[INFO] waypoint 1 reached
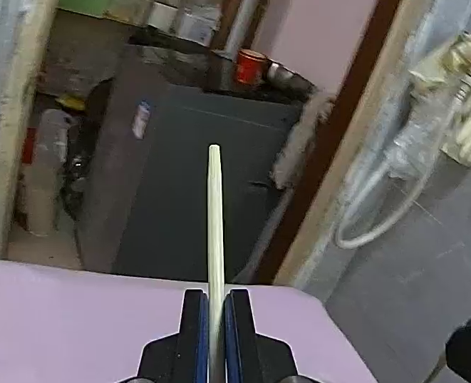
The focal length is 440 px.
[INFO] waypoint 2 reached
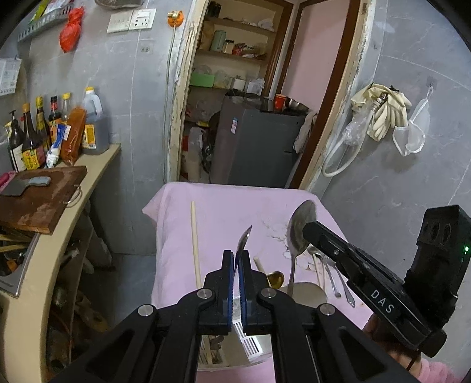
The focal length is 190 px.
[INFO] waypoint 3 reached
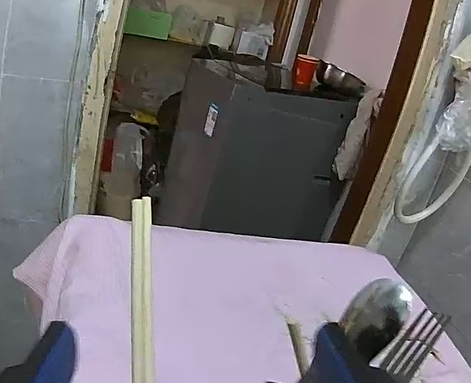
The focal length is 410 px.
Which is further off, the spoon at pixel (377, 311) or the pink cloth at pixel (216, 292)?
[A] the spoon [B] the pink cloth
B
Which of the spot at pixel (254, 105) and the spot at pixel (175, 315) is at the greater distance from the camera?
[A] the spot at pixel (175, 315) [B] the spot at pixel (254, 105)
B
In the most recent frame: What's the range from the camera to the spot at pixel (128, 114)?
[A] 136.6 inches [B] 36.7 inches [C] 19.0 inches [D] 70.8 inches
D
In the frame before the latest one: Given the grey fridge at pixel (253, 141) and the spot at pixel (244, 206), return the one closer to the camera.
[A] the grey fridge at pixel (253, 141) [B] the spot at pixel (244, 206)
B
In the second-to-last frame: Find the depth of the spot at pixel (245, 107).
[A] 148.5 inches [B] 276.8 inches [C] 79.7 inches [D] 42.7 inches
D
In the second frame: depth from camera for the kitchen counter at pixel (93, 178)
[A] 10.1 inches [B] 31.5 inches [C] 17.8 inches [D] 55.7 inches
C
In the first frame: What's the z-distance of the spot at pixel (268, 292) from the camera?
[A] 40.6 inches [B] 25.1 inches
B
